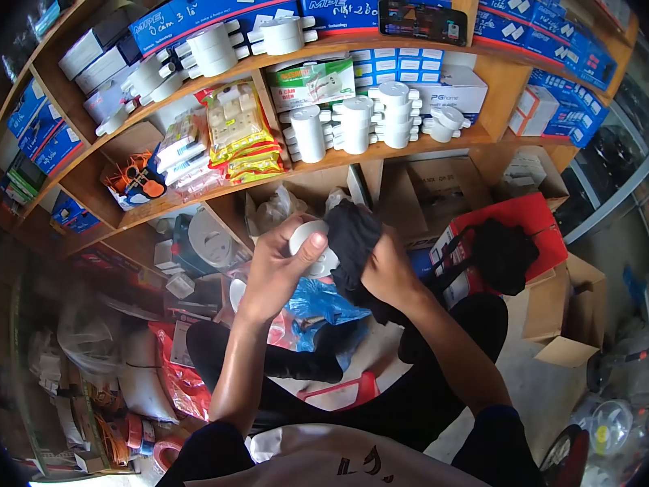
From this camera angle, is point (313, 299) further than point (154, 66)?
Yes

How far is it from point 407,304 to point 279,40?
435 mm

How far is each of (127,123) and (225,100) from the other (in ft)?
0.761

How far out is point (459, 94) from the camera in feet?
1.665

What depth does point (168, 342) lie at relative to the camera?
886mm

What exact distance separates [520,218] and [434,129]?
34.9 cm

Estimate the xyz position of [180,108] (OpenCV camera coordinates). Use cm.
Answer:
(-39.9, -37.0, 52.9)

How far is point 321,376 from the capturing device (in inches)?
29.08

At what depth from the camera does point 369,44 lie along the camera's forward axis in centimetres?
32.1

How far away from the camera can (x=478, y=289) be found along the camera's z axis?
52.0 cm

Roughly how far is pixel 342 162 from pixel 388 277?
0.414 m

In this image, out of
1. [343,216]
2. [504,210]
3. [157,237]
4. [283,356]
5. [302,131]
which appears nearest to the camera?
[343,216]

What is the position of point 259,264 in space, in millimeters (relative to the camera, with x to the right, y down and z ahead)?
(-71, 23, 266)

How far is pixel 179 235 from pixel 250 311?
849 millimetres

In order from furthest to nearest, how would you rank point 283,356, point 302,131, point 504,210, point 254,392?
point 283,356 → point 504,210 → point 302,131 → point 254,392

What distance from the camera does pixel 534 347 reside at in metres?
0.836

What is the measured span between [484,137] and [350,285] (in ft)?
2.235

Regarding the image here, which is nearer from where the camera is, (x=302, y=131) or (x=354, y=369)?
(x=302, y=131)

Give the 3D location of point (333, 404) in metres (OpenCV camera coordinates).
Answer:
(0.034, 0.692, 0.917)

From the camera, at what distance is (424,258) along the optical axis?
0.841m

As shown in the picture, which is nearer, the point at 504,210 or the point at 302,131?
the point at 302,131

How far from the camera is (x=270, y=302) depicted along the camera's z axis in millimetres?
263

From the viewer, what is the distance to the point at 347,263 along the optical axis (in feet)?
0.822
